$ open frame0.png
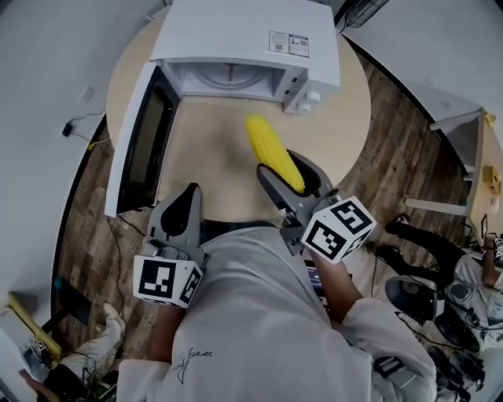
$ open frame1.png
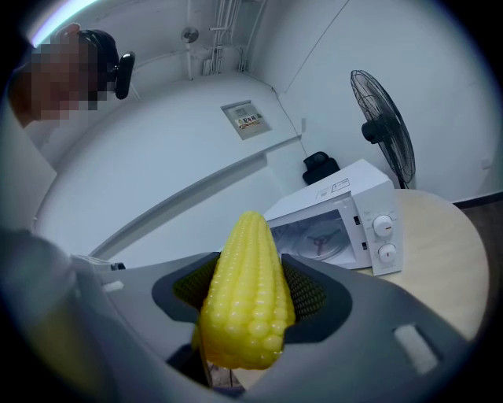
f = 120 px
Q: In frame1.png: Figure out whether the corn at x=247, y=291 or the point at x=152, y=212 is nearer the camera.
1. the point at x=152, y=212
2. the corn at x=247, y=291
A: 2
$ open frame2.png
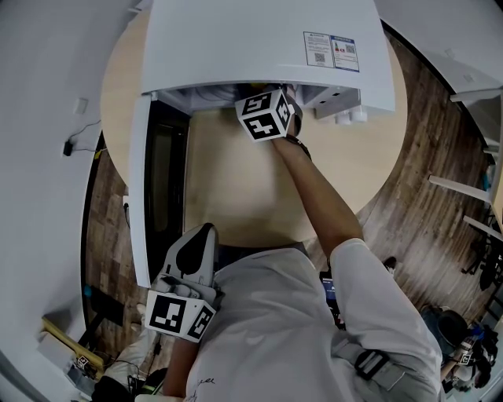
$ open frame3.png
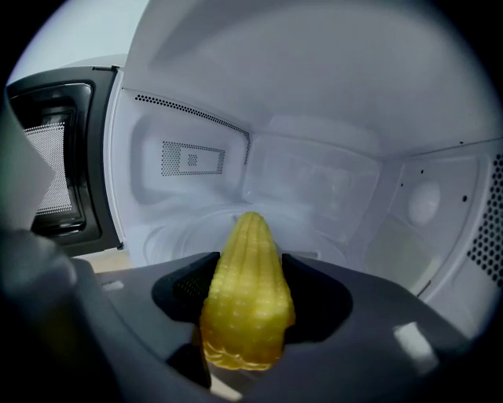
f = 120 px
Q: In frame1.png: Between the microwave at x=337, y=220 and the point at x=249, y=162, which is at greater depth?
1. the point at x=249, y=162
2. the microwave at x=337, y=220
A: 1
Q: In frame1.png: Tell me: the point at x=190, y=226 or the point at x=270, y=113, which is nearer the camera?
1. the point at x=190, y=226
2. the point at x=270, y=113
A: 1
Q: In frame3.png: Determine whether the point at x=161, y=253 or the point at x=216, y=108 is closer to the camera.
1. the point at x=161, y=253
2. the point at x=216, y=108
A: 1
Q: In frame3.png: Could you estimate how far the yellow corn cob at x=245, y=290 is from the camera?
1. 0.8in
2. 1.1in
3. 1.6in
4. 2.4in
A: 4
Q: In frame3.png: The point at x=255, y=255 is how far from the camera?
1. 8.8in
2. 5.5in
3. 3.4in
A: 3
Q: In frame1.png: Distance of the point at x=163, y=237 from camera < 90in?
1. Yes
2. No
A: 1
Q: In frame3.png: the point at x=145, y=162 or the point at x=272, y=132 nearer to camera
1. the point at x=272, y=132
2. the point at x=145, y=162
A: 2
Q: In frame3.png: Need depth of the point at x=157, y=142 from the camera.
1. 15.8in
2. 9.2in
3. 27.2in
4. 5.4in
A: 4
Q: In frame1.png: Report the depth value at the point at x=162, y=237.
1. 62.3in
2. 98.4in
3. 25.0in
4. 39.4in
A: 4
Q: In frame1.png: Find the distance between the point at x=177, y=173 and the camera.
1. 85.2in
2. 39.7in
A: 2
